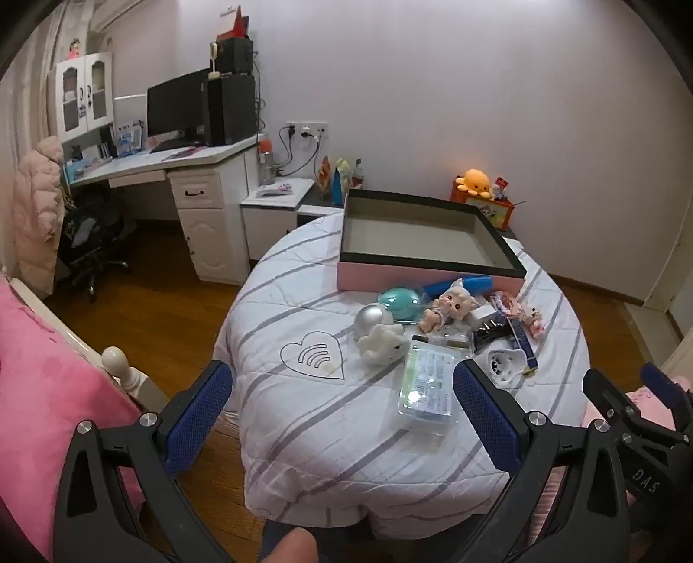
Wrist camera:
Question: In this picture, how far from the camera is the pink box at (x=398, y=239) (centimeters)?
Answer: From the lens, the pink box at (x=398, y=239) is about 46.5 centimeters away.

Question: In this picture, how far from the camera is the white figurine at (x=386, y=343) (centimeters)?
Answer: From the lens, the white figurine at (x=386, y=343) is about 25.3 centimeters away.

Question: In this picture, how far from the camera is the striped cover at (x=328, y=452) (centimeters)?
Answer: From the lens, the striped cover at (x=328, y=452) is about 20.1 centimeters away.

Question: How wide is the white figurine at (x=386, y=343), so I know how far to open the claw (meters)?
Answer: The white figurine at (x=386, y=343) has a width of 0.047 meters.

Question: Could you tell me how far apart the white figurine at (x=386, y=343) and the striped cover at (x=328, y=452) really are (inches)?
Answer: The Euclidean distance from the white figurine at (x=386, y=343) to the striped cover at (x=328, y=452) measures 4.6 inches.

